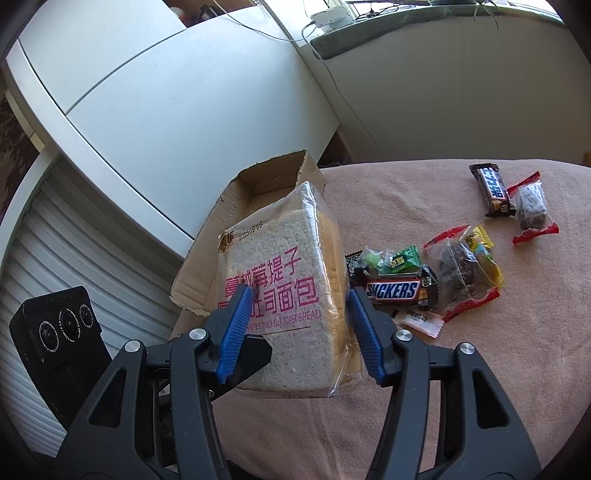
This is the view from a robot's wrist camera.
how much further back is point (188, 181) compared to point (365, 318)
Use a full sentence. Subtracting the depth of point (365, 318) from that of point (188, 181) gives 28.8 centimetres.
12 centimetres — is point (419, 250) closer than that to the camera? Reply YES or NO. NO.
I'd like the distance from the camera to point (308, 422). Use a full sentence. Measured from the camera, point (308, 422) is 15.3 centimetres away.
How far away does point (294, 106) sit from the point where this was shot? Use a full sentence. Looking through the camera, point (294, 106) is about 56.8 centimetres away.
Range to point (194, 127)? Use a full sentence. Measured from the camera, point (194, 127) is 36.6 centimetres away.
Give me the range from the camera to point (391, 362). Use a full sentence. The camera is separated from point (391, 362) by 6.3 centimetres.
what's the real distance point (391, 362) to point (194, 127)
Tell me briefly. Straight-line distance, point (391, 362) to point (194, 127): 44.8 centimetres.
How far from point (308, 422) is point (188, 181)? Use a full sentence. distance from point (188, 181) to point (308, 422) is roughly 40.2 centimetres
